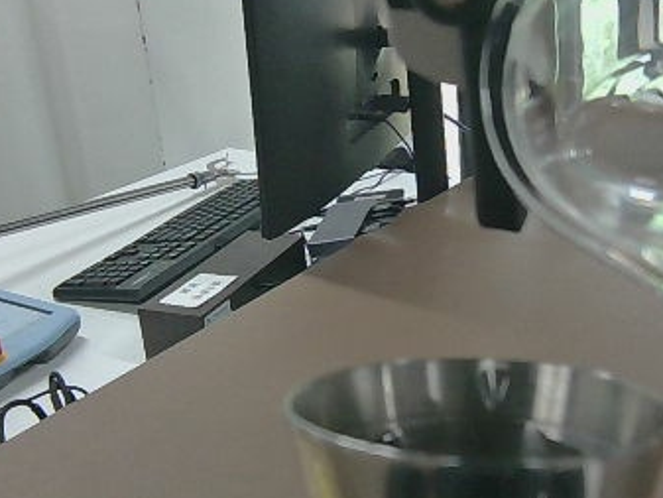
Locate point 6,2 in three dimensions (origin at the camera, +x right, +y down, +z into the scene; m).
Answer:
(-0.870, -0.662, 2.506)

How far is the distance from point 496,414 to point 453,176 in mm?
926

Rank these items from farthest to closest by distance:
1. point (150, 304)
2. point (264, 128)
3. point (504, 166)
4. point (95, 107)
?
point (95, 107)
point (150, 304)
point (264, 128)
point (504, 166)

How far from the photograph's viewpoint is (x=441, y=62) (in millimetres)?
137

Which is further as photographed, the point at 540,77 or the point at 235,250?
the point at 235,250

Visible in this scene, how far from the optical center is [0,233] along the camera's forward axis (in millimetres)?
1281

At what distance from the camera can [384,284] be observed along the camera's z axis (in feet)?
2.886

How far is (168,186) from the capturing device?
151.3 centimetres

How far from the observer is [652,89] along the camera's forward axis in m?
0.131

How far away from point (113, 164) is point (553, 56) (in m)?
2.512

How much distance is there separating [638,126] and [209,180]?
1.438 metres

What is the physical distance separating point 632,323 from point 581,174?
0.659m

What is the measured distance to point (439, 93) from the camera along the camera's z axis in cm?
109.2

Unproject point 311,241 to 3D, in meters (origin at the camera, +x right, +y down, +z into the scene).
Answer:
(-0.024, -0.010, 1.139)

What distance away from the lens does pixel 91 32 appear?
2.406m

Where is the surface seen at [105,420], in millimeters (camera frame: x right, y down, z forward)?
(-169, 128, 700)

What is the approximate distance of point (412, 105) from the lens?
1.094 meters

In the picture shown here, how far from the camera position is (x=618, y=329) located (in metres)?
0.749

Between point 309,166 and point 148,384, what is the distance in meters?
0.330

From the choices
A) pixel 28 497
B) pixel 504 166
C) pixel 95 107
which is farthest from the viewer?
pixel 95 107

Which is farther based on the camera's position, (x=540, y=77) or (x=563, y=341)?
(x=563, y=341)

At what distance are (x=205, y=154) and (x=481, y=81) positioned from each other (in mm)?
2466
